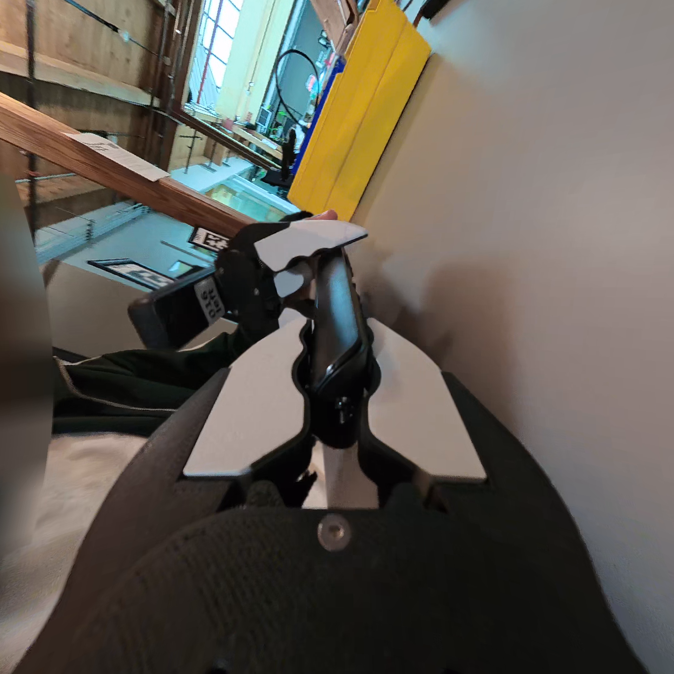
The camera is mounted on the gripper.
> Give me the depth of the table at 547,255.
13.9 cm
> Depth of the yellow bin at 357,120 from the viewer?
42.0 cm
> Determine whether point 597,448 is located at a distance greater than 16 cm from the camera.
No
> Which one is closer to the lens, point 157,410 or point 378,501, in this image?
Point 378,501
